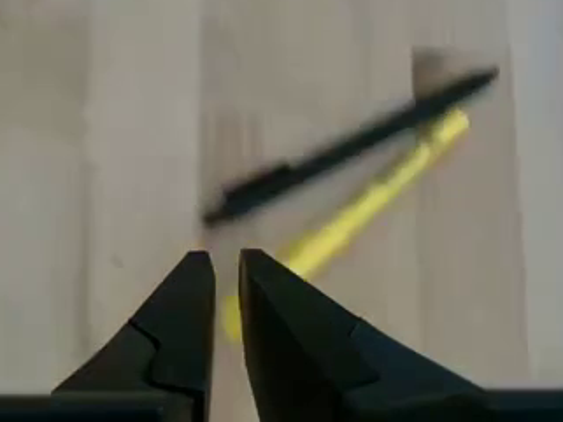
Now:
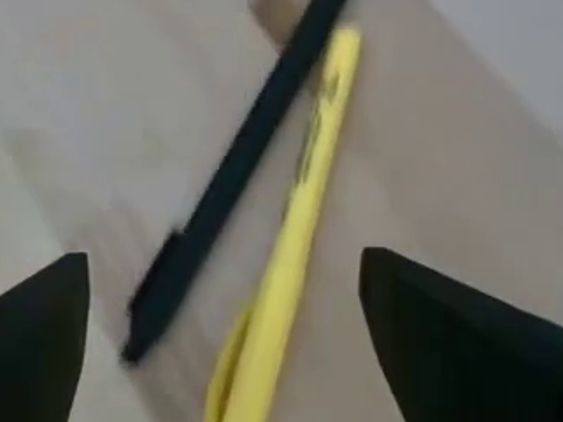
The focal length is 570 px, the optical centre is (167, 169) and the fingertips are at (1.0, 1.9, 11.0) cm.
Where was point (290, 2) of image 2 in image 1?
[439, 71]
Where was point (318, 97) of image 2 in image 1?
[421, 140]
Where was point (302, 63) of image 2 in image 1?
[426, 115]
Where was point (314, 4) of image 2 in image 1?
[456, 86]
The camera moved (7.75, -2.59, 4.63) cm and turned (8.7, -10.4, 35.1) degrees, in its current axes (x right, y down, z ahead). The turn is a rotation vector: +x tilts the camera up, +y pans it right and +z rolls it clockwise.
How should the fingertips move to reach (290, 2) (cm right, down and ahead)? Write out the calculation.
Match in image 1: (439, 71)
Lens distortion: small
With the camera's turn undone = (439, 71) rotated by (-8.7, 10.4, -35.1) degrees = (469, -29)
Disparity in x = 469 - 290 = 179 px
Pixels from centre = 469 - 167 = 302 px
Depth = (focal length * move right - pixels from centre * move ahead) / disparity = (570 * 7.75 - 302 * 4.63) / 179 = (4417.5 - 1398.26) / 179 = 3019.24 / 179 = 16.9 cm
Right of the camera = (x - centre x) * depth / focal length = (290 - 167) * 16.9 / 570 = 3.6 cm
Down from the camera = (y - centre y) * depth / focal length = (2 - 169) * 16.9 / 570 = -5.0 cm
From the fingertips = (right, down, depth) - fingertips = (3.6, -5.0, 16.9) - (1.0, 1.9, 11.0) = (2.6, -6.9, 5.9) cm
Is that point where the fingertips would close? no
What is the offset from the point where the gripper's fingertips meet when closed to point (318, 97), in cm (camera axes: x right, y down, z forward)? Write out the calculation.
Match in image 1: (421, 140)
Lens distortion: small
With the camera's turn undone = (421, 140) rotated by (-8.7, 10.4, -35.1) degrees = (501, 38)
Disparity in x = 501 - 318 = 183 px
Pixels from centre = 501 - 167 = 334 px
Depth = (focal length * move right - pixels from centre * move ahead) / disparity = (570 * 7.75 - 334 * 4.63) / 183 = (4417.5 - 1546.42) / 183 = 2871.08 / 183 = 15.7 cm
Right of the camera = (x - centre x) * depth / focal length = (318 - 167) * 15.7 / 570 = 4.2 cm
Down from the camera = (y - centre y) * depth / focal length = (97 - 169) * 15.7 / 570 = -2.0 cm
From the fingertips = (right, down, depth) - fingertips = (4.2, -2.0, 15.7) - (1.0, 1.9, 11.0) = (3.2, -3.9, 4.7) cm
Is that point where the fingertips would close? no
